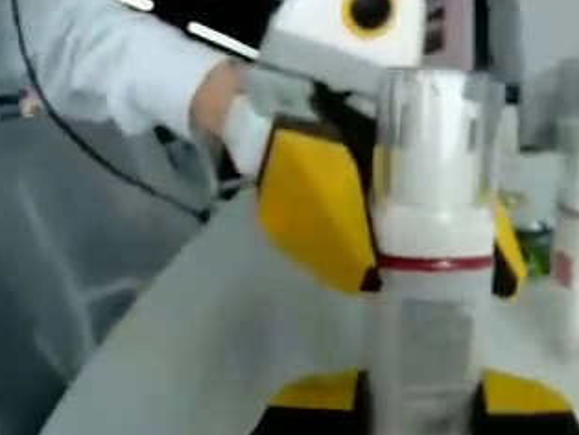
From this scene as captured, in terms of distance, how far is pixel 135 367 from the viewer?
228 mm

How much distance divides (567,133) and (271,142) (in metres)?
0.129

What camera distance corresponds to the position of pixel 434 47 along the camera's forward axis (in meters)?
0.858

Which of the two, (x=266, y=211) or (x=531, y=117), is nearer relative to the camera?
(x=266, y=211)

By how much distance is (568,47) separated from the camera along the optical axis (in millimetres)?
3321

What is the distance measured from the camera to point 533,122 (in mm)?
3628

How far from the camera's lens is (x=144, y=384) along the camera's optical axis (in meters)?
0.211

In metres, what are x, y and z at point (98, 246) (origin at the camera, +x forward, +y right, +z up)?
(0.658, -0.357, -0.055)

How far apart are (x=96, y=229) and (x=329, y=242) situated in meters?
0.652

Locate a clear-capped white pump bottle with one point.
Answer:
(426, 284)

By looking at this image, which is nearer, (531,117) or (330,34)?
(330,34)

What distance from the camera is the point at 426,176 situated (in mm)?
73

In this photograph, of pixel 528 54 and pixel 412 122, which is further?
pixel 528 54

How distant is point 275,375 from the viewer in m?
0.205

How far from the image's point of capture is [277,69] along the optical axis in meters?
0.177

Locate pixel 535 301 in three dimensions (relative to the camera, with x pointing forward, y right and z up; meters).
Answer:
(0.209, 0.152, -0.057)

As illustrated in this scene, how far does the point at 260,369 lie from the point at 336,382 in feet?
0.407

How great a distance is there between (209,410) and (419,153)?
0.567 feet
